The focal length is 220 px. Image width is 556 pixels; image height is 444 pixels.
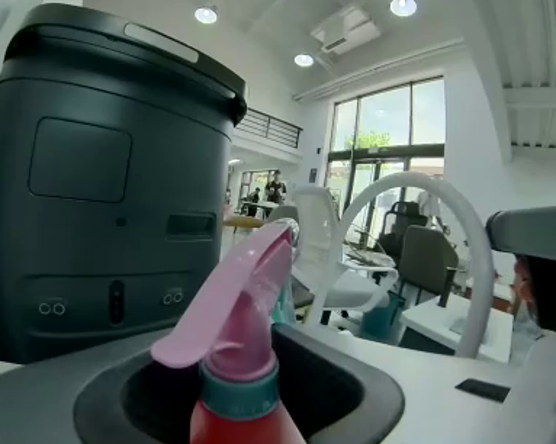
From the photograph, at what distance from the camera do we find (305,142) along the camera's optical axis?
22.260 feet

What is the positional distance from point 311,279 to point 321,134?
6107mm

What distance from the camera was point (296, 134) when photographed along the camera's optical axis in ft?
22.50

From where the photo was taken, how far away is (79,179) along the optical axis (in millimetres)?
253

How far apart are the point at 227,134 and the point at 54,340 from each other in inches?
22.18

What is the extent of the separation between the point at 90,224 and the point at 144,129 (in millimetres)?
188

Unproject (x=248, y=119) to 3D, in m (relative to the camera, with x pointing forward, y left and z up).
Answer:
(5.705, 0.731, 2.832)

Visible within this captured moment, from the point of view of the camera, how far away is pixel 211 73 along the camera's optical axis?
341 mm

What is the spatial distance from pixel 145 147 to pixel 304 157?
6.87 m

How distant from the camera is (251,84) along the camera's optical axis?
5.45 metres

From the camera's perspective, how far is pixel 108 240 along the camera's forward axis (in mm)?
301

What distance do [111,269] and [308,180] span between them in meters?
6.62

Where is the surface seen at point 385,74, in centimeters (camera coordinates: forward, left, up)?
(472.0, -275.6, 356.0)

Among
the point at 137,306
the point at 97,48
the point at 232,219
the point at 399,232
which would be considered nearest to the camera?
the point at 97,48

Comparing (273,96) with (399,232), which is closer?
(399,232)

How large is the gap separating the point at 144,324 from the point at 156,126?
1.288 feet

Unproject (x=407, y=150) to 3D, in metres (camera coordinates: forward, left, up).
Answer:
(4.855, -3.073, 1.660)

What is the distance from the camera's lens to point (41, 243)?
8.61 inches

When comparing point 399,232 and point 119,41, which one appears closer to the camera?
point 119,41

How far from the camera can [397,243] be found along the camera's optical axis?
2549mm

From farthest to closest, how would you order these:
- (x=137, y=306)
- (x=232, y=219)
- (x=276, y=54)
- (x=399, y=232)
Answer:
(x=276, y=54) > (x=399, y=232) > (x=232, y=219) > (x=137, y=306)

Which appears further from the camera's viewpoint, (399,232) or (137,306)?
(399,232)

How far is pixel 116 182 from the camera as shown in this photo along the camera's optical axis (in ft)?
0.98
